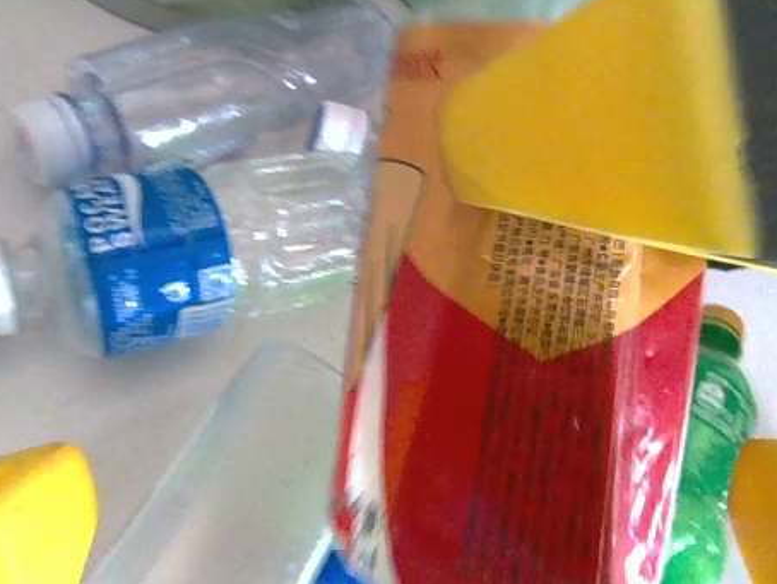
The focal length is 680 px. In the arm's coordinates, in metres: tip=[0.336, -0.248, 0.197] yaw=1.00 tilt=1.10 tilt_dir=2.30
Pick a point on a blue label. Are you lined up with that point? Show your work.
Blue label: at (153, 237)
Where the gripper would land, going straight down: (384, 490)
Gap right in the image ~ -0.036 m
Gap up in the image ~ 0.096 m
Image right, in the arm's axes = (cos(yaw), sin(yaw)) = (cos(1.00), sin(1.00)) = (0.540, 0.841)
Image up, in the arm's axes = (-sin(yaw), cos(yaw)) = (-0.841, 0.540)
Move = gap right * image right + gap up * image up = -0.036 * (0.540, 0.841) + 0.096 * (-0.841, 0.540) = (-0.100, 0.022) m
Target = tip + move = (0.336, -0.248) + (-0.100, 0.022) = (0.236, -0.226) m
Length of the move = sqrt((-0.100)**2 + 0.022**2) = 0.102 m
Lined up (within 0.02 m)? 0.102 >= 0.02, so no
